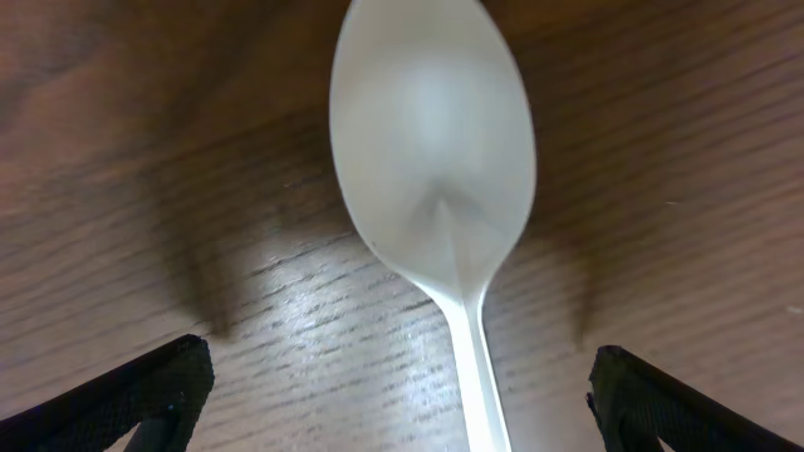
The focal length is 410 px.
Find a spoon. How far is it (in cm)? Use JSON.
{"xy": [434, 148], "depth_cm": 8.3}
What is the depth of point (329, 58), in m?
0.080
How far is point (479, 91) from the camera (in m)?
0.079
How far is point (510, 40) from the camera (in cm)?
7.9
